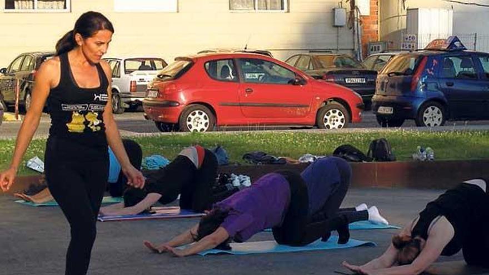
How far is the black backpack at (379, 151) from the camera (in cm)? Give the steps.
Endpoints: (366, 155), (394, 155)
True size ≈ 36.3 cm
Size in pixels = 394 - 366 = 28 px
Focal length ≈ 1060 px
Depth = focal length × true size / size in pixels = 1060 × 36.3 / 28 = 1374.2 cm
